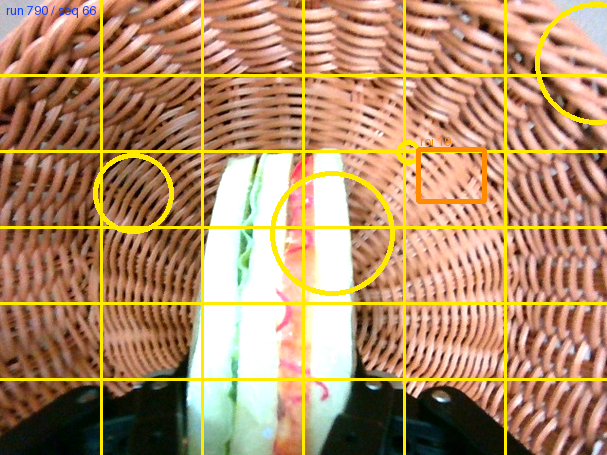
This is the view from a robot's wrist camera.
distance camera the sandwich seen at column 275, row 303 About 11.1 centimeters.
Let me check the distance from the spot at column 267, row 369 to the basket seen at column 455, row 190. 11.5 centimeters or so.
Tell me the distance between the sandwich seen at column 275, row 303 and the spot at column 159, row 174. Somewhere around 9.7 centimeters.
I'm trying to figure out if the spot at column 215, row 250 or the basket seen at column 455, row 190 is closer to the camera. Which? I'd say the spot at column 215, row 250.
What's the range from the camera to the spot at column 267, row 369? Its depth is about 10.5 centimeters.
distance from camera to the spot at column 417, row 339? About 18.4 centimeters.
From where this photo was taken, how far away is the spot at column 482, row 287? It's roughly 17.9 centimeters from the lens.
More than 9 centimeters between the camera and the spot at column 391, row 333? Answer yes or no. Yes
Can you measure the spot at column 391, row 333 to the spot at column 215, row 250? Around 10.7 centimeters, point to point.
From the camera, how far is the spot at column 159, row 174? 17.1 centimeters, roughly.
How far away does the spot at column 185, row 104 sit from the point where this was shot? 16.1 centimeters or so.
